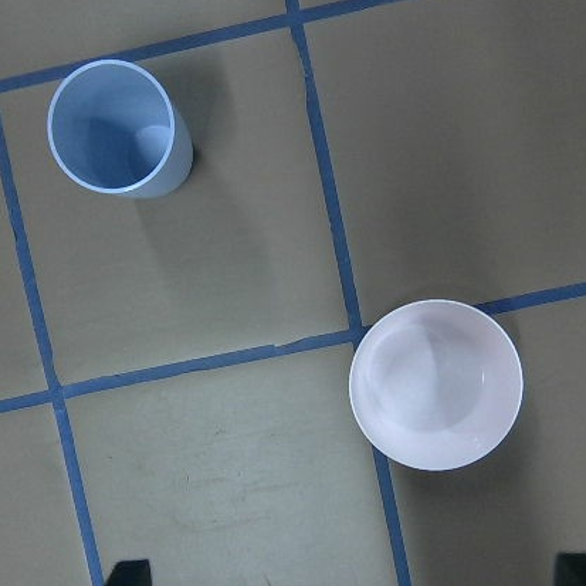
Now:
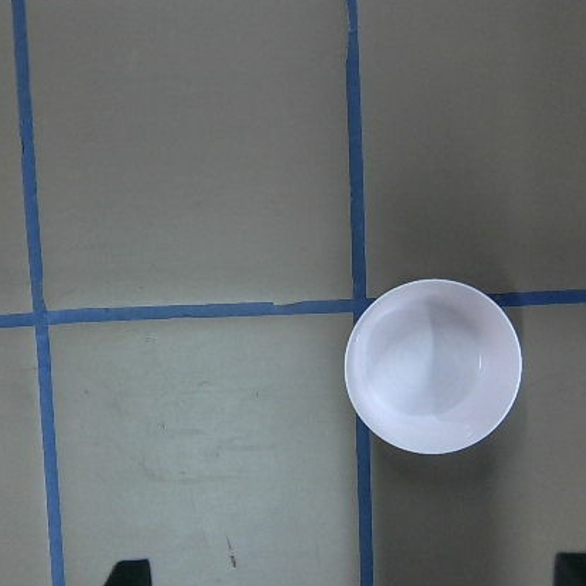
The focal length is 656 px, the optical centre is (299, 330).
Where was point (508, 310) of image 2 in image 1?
[501, 317]
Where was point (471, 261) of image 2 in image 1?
[458, 275]
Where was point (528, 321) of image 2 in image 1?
[523, 323]
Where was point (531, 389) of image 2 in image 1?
[538, 389]
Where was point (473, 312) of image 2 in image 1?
[466, 327]
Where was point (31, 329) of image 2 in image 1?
[49, 406]
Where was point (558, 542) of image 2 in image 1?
out of view
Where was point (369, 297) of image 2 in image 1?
[365, 325]
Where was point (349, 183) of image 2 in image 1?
[328, 220]
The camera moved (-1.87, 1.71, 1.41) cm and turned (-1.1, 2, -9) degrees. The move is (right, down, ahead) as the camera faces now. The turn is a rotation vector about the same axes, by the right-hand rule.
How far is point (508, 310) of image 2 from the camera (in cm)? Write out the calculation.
Match in image 1: (501, 317)
Lens distortion: small
Corrected for the turn = (501, 317) rotated by (1.1, -2, 9) degrees = (477, 334)
Parallax in x = 477 − 508 = -31 px
Pixels from centre = 477 − 299 = 178 px
Depth = (focal length × move right − pixels from centre × move ahead) / parallax = (656 × (-1.87) − 178 × 1.41) / (-31) = (-1226.72 − 250.98) / (-31) = -1477.7 / (-31) = 47.7 cm
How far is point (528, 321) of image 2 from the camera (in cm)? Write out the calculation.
Match in image 1: (523, 323)
Lens distortion: small
Corrected for the turn = (523, 323) rotated by (1.1, -2, 9) degrees = (497, 344)
Parallax in x = 497 − 528 = -31 px
Pixels from centre = 497 − 299 = 198 px
Depth = (focal length × move right − pixels from centre × move ahead) / parallax = (656 × (-1.87) − 198 × 1.41) / (-31) = (-1226.72 − 279.18) / (-31) = -1505.9 / (-31) = 48.6 cm
